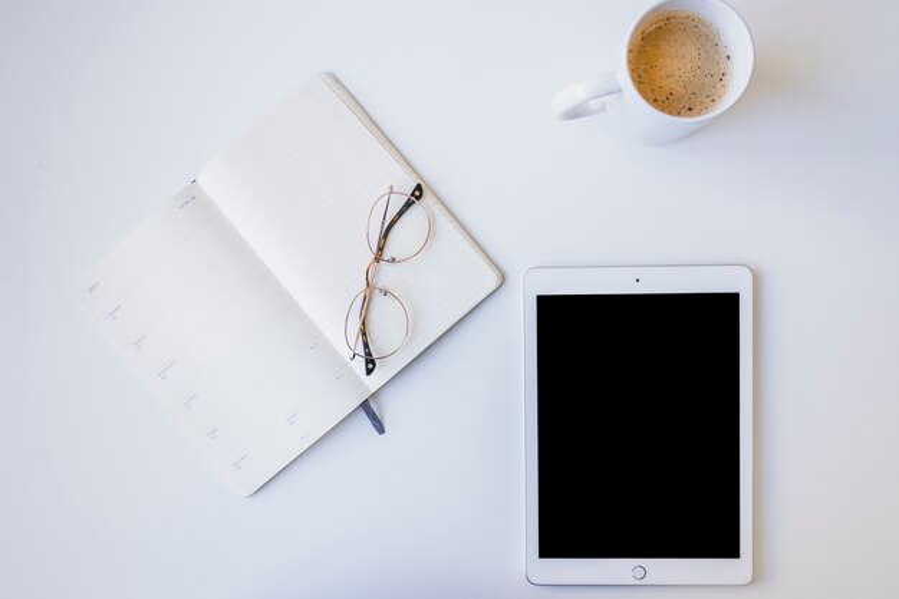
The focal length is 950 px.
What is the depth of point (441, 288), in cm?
72.0
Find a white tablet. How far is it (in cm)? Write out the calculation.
Position in the image: (639, 424)
Edge pixels: (639, 269), (639, 582)
Apparent size = 582 - 269 = 313 px
Real size: about 23.6 cm
Depth = focal length * real size / apparent size = 950 * 23.6 / 313 = 71.6 cm
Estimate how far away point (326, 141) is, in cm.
72.2
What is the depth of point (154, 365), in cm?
73.2
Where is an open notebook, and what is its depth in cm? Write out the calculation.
Position in the image: (276, 285)
Edge pixels: (173, 411), (388, 141)
Apparent size = sqrt((388 - 173)^2 + (411 - 141)^2) = 345 px
Real size: about 26.4 cm
Depth = focal length * real size / apparent size = 950 * 26.4 / 345 = 72.7 cm
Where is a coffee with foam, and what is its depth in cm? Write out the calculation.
Position in the image: (679, 63)
Edge pixels: (649, 19), (713, 109)
Apparent size = sqrt((713 - 649)^2 + (109 - 19)^2) = 110 px
Real size: about 7.7 cm
Depth = focal length * real size / apparent size = 950 * 7.7 / 110 = 66.5 cm
